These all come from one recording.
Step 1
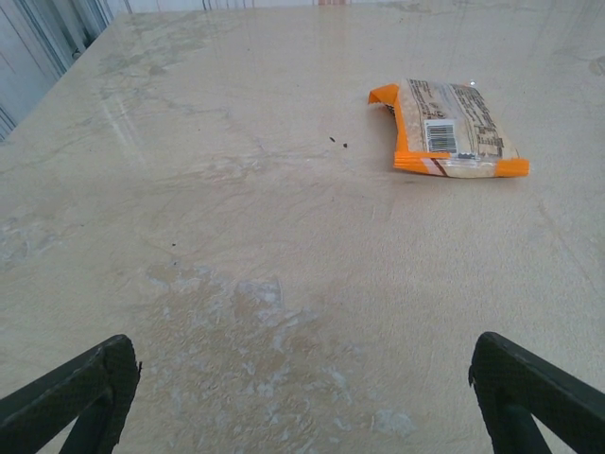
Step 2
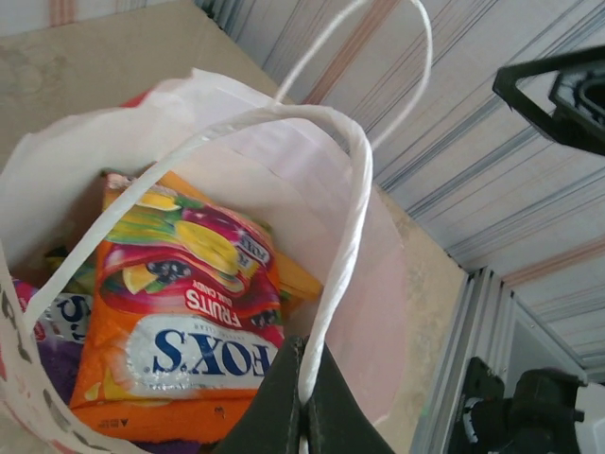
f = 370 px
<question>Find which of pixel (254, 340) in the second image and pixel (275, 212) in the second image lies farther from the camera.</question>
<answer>Pixel (275, 212) in the second image sits farther back.</answer>
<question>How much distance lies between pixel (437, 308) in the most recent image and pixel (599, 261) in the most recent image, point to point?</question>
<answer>292 millimeters or so.</answer>
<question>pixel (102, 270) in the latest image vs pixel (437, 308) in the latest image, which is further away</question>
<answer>Probably pixel (437, 308) in the latest image.</answer>
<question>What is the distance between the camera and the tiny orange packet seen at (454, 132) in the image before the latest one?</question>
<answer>About 217 millimeters from the camera.</answer>
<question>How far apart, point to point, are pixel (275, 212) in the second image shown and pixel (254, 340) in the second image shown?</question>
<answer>My estimate is 113 millimeters.</answer>
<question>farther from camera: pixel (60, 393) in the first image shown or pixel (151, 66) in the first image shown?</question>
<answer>Pixel (151, 66) in the first image shown is further away.</answer>
